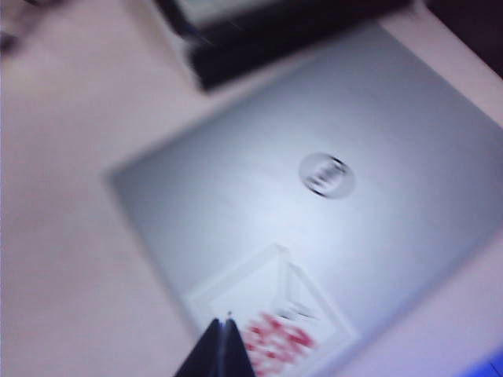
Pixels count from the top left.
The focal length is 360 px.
If the hand keeps moving straight where it points, how far until the fingertips are level with the round logo?
8.3 in
Right or left: which way to slide the gripper toward the round logo?
Right
